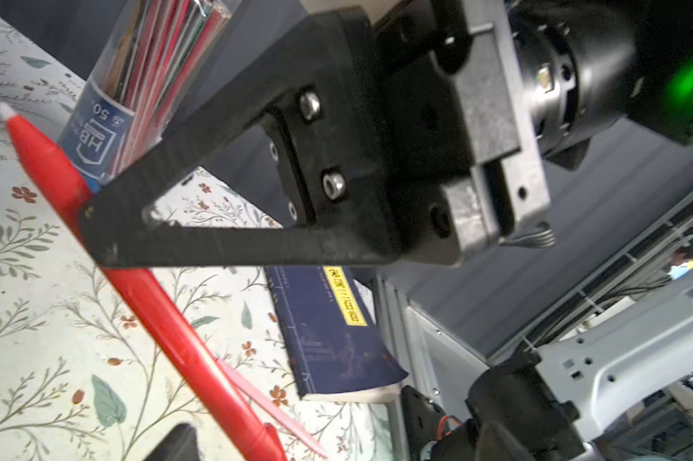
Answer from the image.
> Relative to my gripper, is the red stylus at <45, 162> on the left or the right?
left
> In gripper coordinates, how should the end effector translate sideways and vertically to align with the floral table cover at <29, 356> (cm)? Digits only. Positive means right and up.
[-18, -8]
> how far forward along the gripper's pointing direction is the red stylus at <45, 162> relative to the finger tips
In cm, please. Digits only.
2
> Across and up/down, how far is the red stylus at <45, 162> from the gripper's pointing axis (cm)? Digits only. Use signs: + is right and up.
[-7, 6]
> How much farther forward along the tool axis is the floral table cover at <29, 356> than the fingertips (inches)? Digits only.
4
